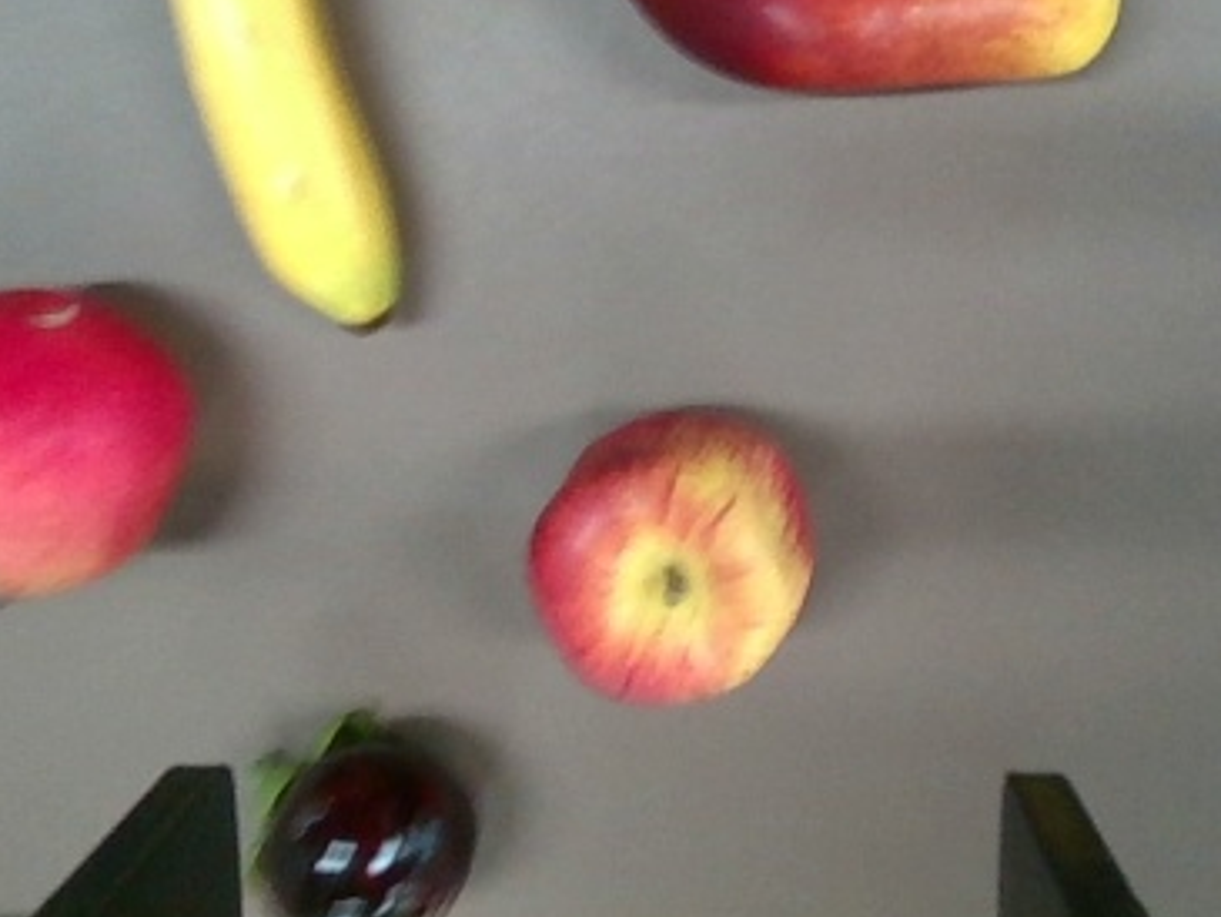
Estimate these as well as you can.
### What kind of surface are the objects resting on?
They are resting on a plain, smooth grey surface.

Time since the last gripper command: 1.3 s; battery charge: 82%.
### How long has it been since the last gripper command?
It has been 1.3 s since the last gripper command.

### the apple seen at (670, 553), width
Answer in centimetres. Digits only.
7.1

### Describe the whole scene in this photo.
Several pieces of fruit or realistic-looking imitations are spread out on a plain grey surface, including a yellow banana, a red and yellow apple, a pinkish-red round one, a dark glossy one with green leaves and a long red and yellow one at the top. Two dark gripper fingers show at the bottom corners.

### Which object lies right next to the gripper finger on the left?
A shiny, very dark round fruit with green leaves at its top is next to the left finger.

